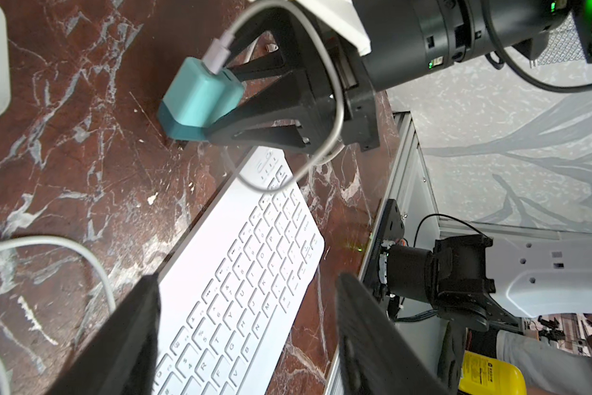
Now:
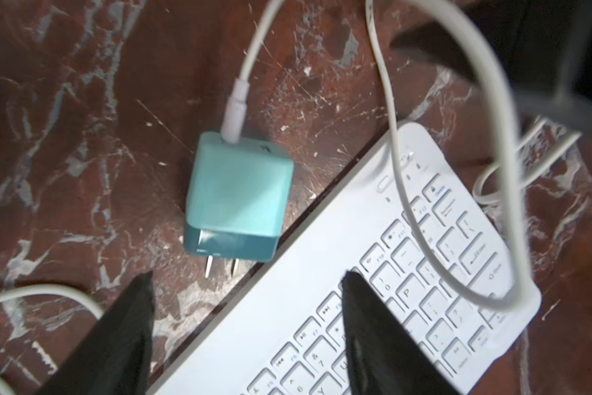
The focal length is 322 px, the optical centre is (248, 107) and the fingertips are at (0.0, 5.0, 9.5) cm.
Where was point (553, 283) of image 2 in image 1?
[327, 236]
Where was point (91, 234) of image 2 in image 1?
[85, 192]
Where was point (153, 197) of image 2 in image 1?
[133, 166]
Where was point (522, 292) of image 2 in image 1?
[316, 240]
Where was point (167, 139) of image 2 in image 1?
[146, 123]
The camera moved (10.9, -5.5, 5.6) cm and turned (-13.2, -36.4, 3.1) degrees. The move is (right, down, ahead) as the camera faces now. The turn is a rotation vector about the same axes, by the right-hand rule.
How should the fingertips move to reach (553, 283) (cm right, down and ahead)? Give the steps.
In image 1: (327, 236)
Lens distortion: small
Without the rotation = (327, 236) rotated by (13.2, 36.4, -3.1) degrees = (621, 182)
Shift in y = 182 − 283 = -101 px
Pixels from centre = 182 − 107 = 75 px
Depth = (focal length × move down − pixels from centre × move ahead) ÷ shift = (322 × (-5.5) − 75 × 5.6) ÷ (-101) = (-1771 − 420) ÷ (-101) = -2191 ÷ (-101) = 21.7 cm
Right of the camera ≈ 20.7 cm
Down from the camera ≈ 11.1 cm
From the fingertips = (right, down, depth) − fingertips = (20.7, 11.1, 21.7) − (0.0, 5.0, 9.5) = (20.7, 6.1, 12.2) cm
If I closed now, would that point be between the fingertips? no
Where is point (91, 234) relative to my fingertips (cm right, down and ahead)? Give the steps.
In image 1: (85, 192)
Lens distortion: small
Without the rotation = (85, 192) rotated by (13.2, 36.4, -3.1) degrees = (307, 112)
Shift in x = 307 − 91 = 216 px
Pixels from centre = 307 − 248 = 59 px
Depth = (focal length × move right − pixels from centre × move ahead) ÷ shift = (322 × 10.9 − 59 × 5.6) ÷ 216 = (3509.8 − 330.4) ÷ 216 = 3179.4 ÷ 216 = 14.7 cm
Right of the camera ≈ -7.2 cm
Down from the camera ≈ 5.5 cm
From the fingertips = (right, down, depth) − fingertips = (-7.2, 5.5, 14.7) − (0.0, 5.0, 9.5) = (-7.2, 0.5, 5.2) cm
If I closed now, would that point be between the fingertips? no
